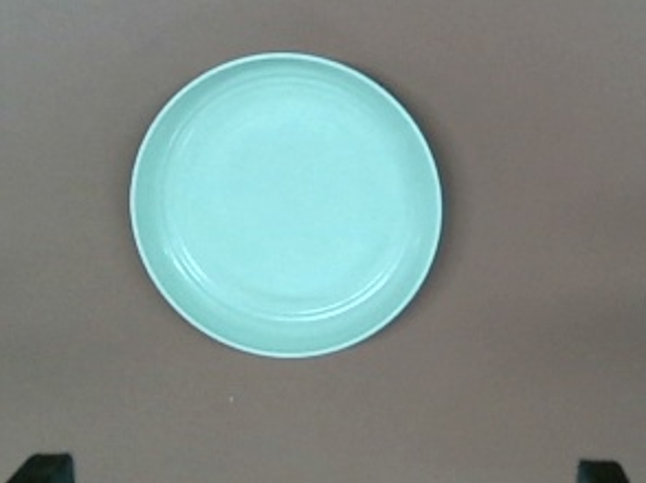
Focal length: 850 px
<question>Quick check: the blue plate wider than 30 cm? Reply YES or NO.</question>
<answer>NO</answer>
